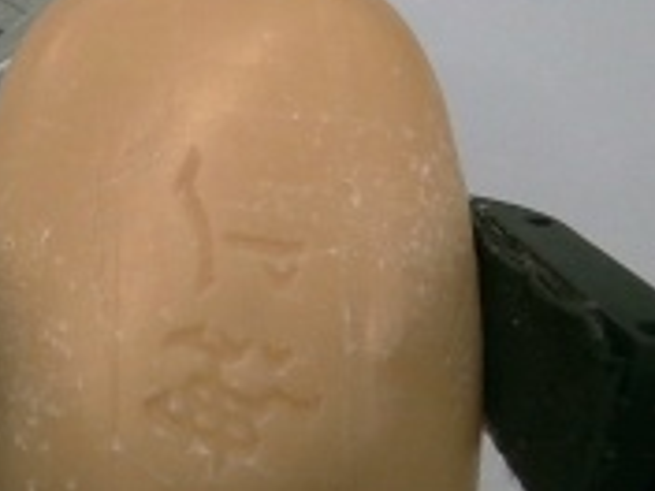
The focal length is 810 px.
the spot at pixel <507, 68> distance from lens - 23.4 cm
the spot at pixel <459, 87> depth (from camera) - 23.1 cm
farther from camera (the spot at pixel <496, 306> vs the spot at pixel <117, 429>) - the spot at pixel <496, 306>
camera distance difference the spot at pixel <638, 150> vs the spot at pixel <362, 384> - 15.1 cm
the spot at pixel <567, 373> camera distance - 8.4 cm
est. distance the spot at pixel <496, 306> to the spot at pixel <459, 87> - 14.4 cm
